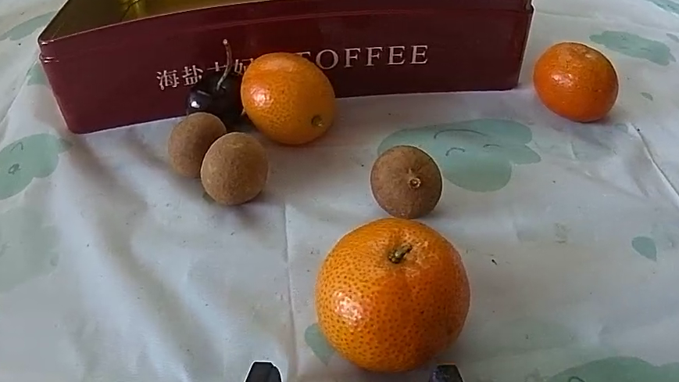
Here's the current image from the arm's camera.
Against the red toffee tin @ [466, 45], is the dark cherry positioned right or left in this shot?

Left

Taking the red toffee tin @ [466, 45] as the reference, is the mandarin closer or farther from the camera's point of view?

Closer

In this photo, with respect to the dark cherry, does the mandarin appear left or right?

Right

